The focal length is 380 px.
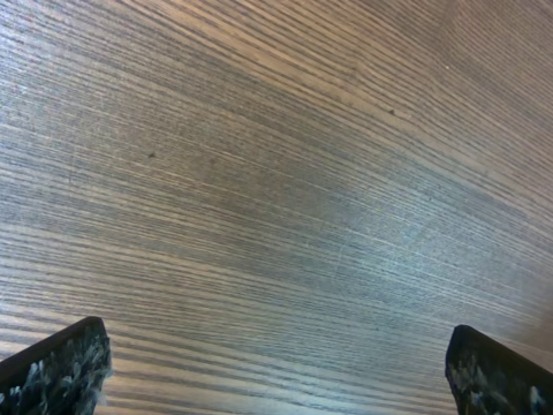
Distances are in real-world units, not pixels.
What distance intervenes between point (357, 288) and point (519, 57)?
0.157 metres

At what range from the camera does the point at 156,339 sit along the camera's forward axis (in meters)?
0.165

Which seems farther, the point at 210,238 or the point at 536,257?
the point at 536,257

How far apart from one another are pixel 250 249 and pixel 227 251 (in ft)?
0.035

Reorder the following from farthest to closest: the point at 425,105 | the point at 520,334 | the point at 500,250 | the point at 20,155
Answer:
the point at 520,334, the point at 500,250, the point at 425,105, the point at 20,155

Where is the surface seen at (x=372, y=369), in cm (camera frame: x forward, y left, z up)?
(21.2, -5.5, -9.3)

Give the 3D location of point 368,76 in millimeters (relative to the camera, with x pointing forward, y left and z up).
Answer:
(175, -43, 62)

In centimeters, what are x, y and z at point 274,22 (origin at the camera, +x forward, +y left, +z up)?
(15.6, 0.1, 7.7)

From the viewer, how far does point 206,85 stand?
0.497 ft

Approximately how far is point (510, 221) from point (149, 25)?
8.89 inches

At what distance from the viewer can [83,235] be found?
0.147 meters

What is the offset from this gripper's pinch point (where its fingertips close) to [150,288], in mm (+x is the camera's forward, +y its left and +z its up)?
(65, 54, -1)

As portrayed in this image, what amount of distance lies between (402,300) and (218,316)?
10.5 centimetres

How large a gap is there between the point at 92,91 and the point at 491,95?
198mm

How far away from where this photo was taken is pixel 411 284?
0.687ft

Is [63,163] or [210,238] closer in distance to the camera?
[63,163]

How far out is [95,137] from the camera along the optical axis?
14.2 centimetres

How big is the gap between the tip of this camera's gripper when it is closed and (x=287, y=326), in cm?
9.5

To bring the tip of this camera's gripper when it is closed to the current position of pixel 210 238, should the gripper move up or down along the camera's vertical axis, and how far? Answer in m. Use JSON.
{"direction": "up", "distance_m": 0.021}

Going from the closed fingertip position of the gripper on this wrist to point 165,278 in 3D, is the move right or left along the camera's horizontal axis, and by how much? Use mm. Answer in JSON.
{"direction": "left", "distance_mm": 48}

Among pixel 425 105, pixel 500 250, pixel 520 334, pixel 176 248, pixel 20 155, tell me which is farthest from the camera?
pixel 520 334

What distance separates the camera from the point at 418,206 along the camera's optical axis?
7.89 inches

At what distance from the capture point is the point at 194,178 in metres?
0.157

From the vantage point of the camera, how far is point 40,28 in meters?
0.129

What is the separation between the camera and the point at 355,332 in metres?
0.202

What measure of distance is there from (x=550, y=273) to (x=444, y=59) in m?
0.171
